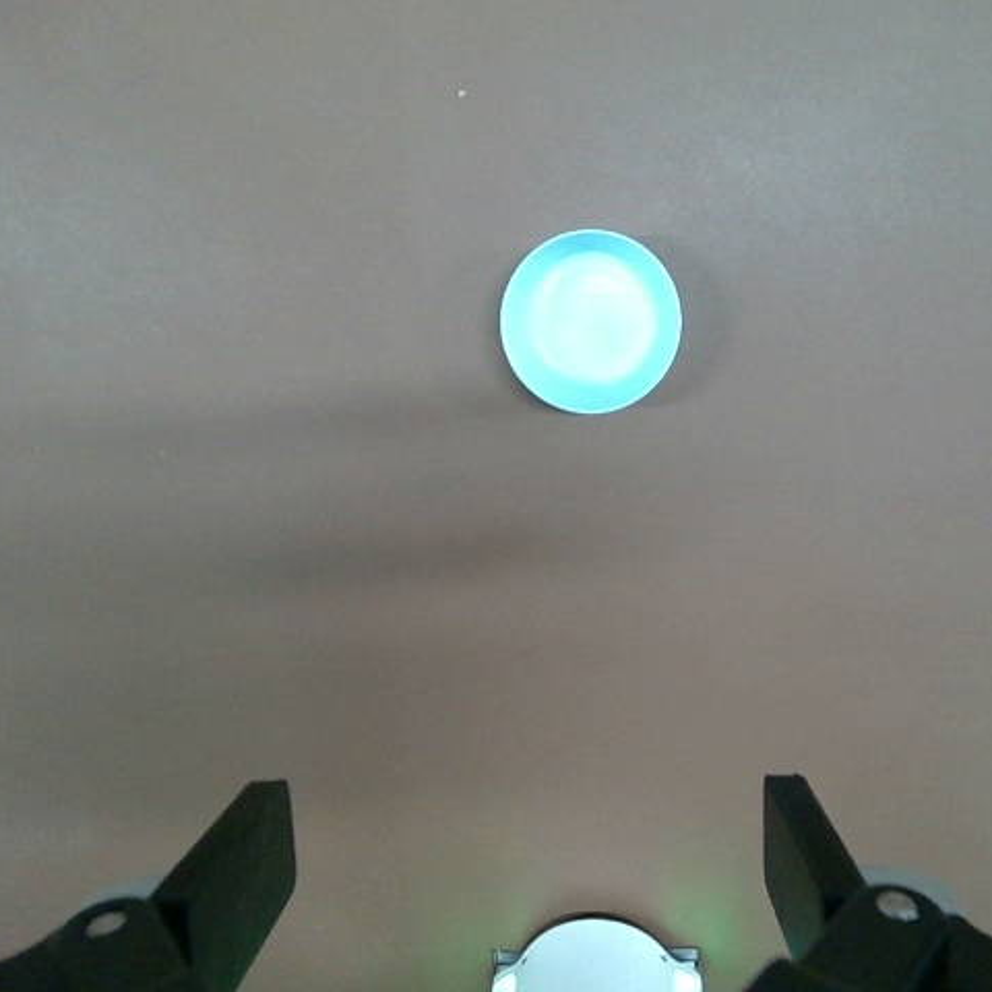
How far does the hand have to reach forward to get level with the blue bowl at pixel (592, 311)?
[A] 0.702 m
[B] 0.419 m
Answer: B
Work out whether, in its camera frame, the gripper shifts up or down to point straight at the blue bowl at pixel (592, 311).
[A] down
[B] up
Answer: B
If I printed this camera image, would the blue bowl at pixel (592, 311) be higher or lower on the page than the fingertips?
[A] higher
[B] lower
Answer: A
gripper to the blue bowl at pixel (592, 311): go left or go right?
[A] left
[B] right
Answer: B
